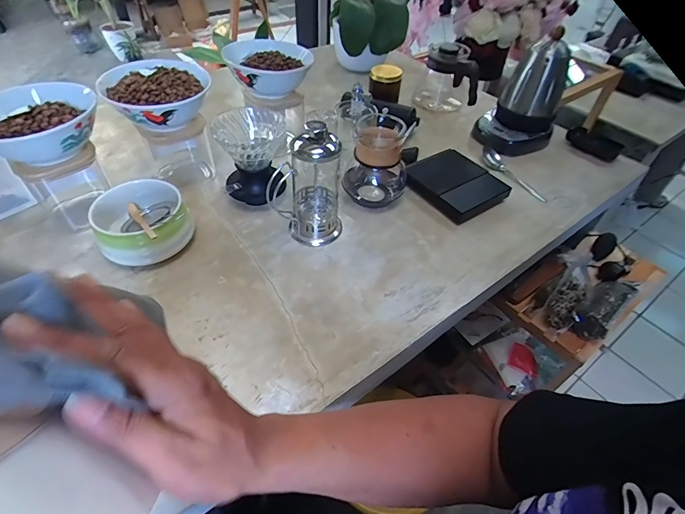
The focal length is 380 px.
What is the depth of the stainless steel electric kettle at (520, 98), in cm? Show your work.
Edge pixels: (563, 26), (480, 143)
True size ≈ 28.6 cm
Size in the image = sqrt((563 - 480)^2 + (143 - 26)^2) = 143 px
Distance = focal length * true size / size in the image = 380 * 28.6 / 143 = 76.0 cm
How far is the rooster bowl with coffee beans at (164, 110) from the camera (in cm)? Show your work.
Edge pixels: (95, 85), (211, 85)
True size ≈ 17.9 cm
Size in the image = 211 - 95 = 116 px
Distance = focal length * true size / size in the image = 380 * 17.9 / 116 = 58.6 cm
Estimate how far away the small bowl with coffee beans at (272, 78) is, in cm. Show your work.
Edge pixels: (221, 51), (312, 66)
True size ≈ 16.2 cm
Size in the image = sqrt((312 - 221)^2 + (66 - 51)^2) = 92 px
Distance = focal length * true size / size in the image = 380 * 16.2 / 92 = 66.9 cm
